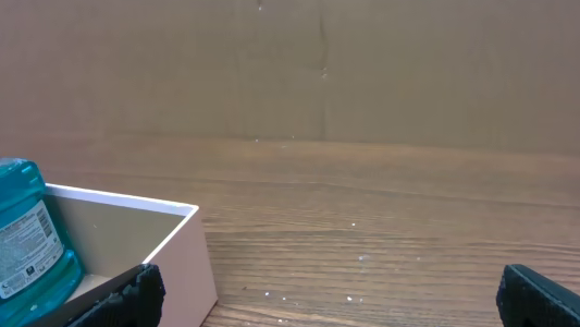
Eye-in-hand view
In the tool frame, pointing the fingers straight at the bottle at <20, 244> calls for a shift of 24.2 cm to the left and 10.8 cm down.
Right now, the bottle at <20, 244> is 30.4 cm from the gripper tips.
